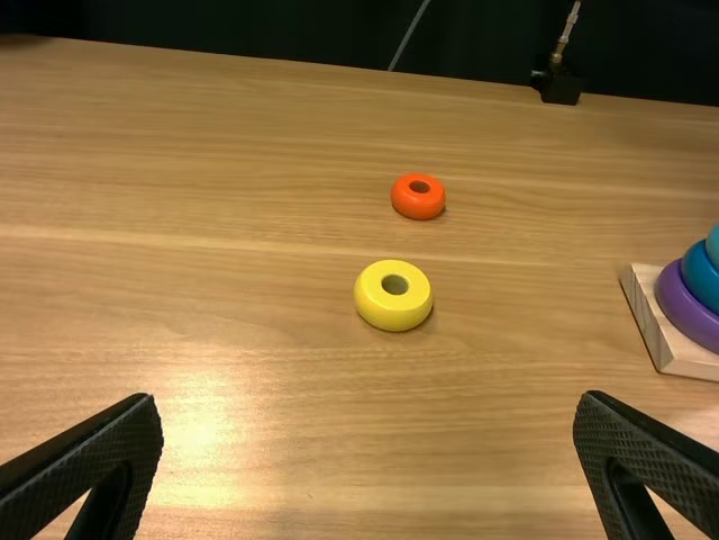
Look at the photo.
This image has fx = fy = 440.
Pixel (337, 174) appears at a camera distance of 379 mm.
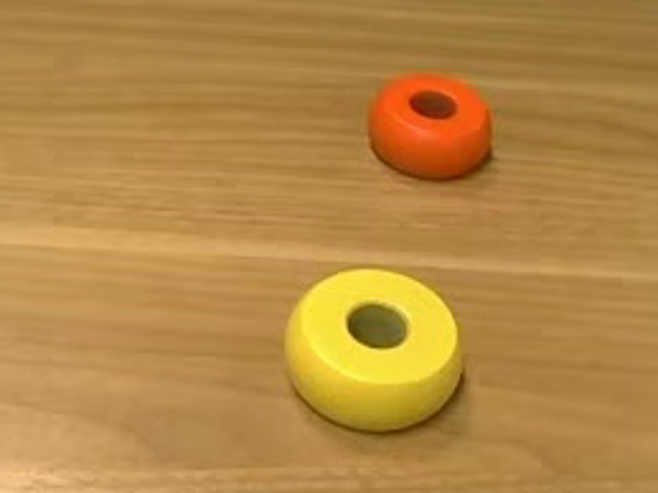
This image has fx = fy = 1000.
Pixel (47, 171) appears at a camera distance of 326 mm.
